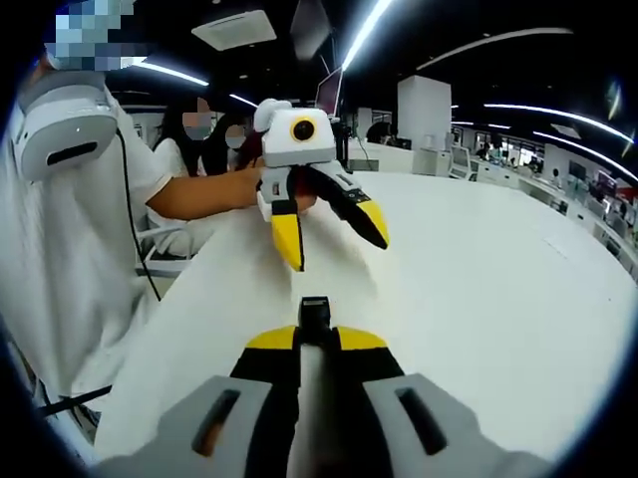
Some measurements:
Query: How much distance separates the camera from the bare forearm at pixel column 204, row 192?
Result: Estimated at 13.0 inches.
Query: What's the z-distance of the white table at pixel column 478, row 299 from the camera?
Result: Estimated at 5.7 inches.
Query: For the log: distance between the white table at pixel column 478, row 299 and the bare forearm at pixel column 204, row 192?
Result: Around 16.4 inches, point to point.
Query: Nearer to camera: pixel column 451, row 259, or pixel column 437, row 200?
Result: Pixel column 451, row 259 is closer to the camera.
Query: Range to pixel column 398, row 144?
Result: Looks like 164.9 inches.
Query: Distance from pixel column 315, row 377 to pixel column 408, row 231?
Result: Roughly 8.8 inches in a straight line.
